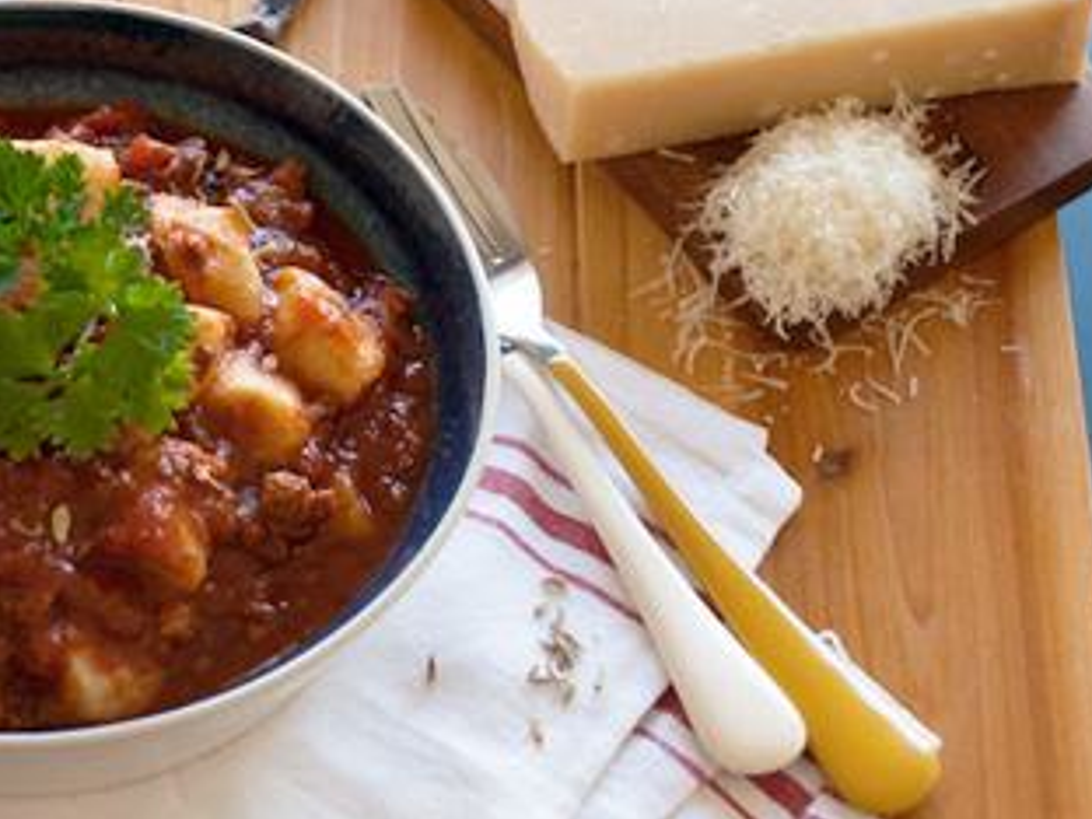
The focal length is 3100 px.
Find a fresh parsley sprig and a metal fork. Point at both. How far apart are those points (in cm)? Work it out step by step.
Fresh parsley sprig: at (64, 309), depth: about 56.6 cm
Metal fork: at (740, 596), depth: about 61.8 cm
Offset across the image: about 14.4 cm
Depth offset = 61.8 - 56.6 = 5.2 cm
Total distance = sqrt(offset across the image^2 + depth offset^2) = sqrt(14.4^2 + 5.2^2) = 15.3 cm
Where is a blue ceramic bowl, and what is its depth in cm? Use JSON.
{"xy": [22, 78], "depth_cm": 64.4}
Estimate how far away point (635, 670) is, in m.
0.617
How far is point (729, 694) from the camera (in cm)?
60.7
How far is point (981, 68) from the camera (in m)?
0.703
